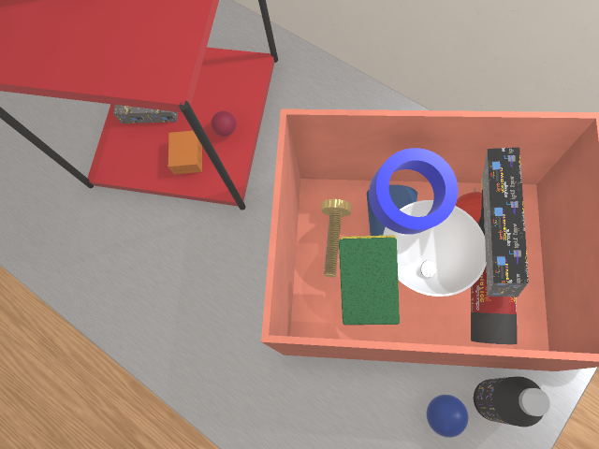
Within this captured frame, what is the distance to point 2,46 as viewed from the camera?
2.041ft

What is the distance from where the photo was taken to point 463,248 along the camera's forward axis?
0.740 metres

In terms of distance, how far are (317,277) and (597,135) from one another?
0.433 meters

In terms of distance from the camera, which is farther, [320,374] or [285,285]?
[320,374]

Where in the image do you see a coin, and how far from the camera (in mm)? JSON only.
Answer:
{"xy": [428, 268], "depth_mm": 725}

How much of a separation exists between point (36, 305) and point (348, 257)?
142.4 cm

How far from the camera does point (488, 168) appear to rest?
0.656 m

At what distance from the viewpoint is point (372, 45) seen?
1.397 metres

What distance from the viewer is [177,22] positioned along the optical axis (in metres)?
0.610

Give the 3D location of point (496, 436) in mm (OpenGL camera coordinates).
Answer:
(280, -301, -749)

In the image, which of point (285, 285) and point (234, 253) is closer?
point (285, 285)

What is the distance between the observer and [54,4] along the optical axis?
0.634 meters

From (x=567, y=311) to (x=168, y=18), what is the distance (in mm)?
635

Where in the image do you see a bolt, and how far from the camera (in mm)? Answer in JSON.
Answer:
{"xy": [333, 232], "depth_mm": 825}

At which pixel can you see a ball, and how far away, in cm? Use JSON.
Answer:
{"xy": [224, 123], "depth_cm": 87.7}

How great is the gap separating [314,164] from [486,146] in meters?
0.256

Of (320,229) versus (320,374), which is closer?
(320,374)

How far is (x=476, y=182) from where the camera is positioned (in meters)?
0.862

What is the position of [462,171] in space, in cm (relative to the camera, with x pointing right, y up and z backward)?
(25.5, 8.3, -82.3)

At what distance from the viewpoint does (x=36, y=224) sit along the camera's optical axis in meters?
0.915
